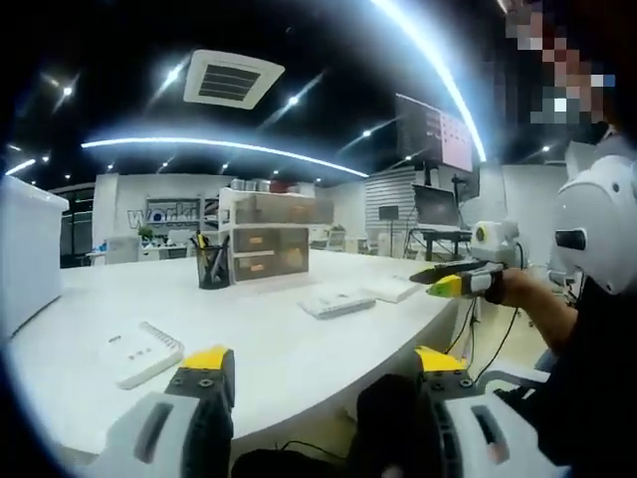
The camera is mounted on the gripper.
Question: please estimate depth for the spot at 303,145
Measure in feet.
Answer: Around 12.8 feet

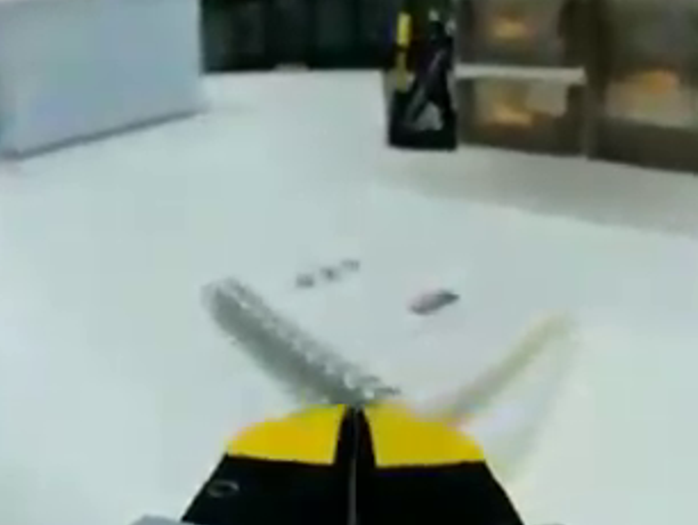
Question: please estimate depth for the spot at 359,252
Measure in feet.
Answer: Around 0.8 feet

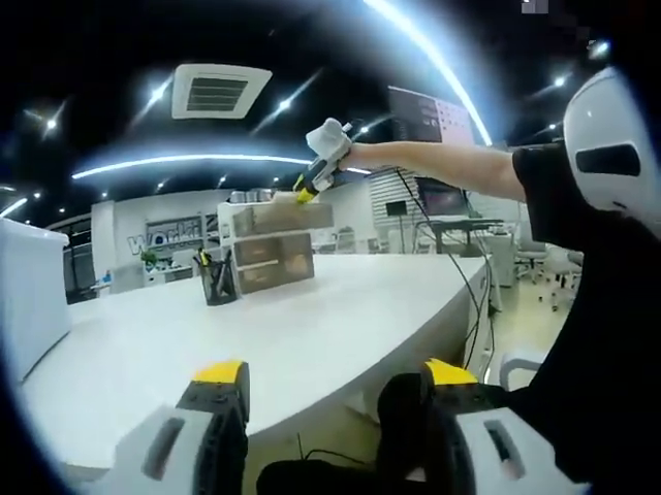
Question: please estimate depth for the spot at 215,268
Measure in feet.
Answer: Around 1.5 feet

